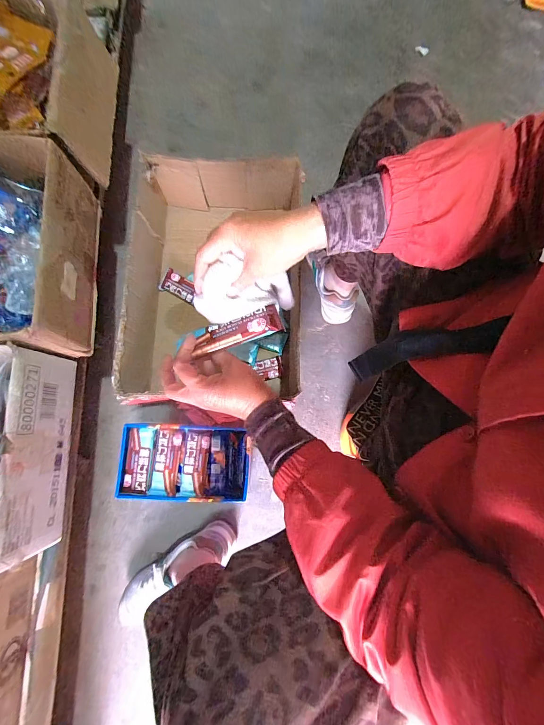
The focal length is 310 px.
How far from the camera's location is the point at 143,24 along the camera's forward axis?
0.81 meters

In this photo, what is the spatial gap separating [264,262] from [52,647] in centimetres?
63.1

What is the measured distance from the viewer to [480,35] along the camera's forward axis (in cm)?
84.7

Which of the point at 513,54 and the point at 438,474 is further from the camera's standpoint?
the point at 513,54

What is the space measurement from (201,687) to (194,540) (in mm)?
350

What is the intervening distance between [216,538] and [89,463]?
308mm

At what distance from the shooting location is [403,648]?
0.19 m

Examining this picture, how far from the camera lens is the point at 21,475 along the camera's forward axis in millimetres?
378

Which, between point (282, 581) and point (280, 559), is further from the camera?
point (280, 559)

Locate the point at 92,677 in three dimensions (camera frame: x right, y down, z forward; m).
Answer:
(-0.337, 0.591, 0.587)

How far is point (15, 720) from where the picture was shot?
39.9 centimetres

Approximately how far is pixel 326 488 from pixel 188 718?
7.37 inches

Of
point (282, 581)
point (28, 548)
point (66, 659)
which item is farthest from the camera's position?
point (66, 659)

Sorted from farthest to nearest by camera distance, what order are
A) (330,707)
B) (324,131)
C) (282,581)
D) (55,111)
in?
1. (324,131)
2. (55,111)
3. (282,581)
4. (330,707)

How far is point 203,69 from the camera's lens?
83.4 centimetres

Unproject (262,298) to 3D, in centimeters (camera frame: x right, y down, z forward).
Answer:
(-1.1, -7.5, 36.8)

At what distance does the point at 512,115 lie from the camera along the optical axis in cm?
88.1

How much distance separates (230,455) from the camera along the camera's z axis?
0.60 meters

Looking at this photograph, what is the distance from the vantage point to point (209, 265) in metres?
0.32

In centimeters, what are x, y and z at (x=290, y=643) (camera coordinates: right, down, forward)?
(1.4, 22.3, 24.8)

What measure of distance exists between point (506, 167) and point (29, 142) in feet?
1.83

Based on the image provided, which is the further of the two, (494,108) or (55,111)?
(494,108)

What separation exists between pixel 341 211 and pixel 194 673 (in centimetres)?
38.9
